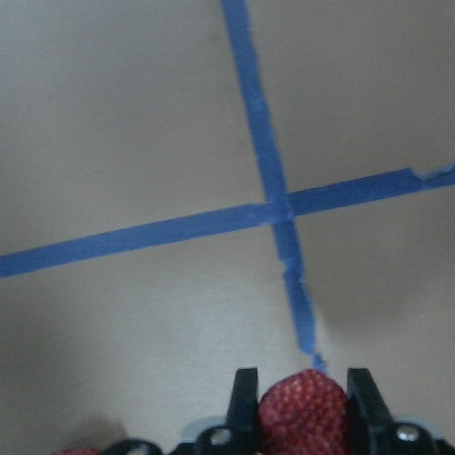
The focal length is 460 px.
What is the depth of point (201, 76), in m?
0.184
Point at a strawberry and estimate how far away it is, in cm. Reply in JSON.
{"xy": [301, 413], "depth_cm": 13.1}
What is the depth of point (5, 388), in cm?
22.0
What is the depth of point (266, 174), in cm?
18.5
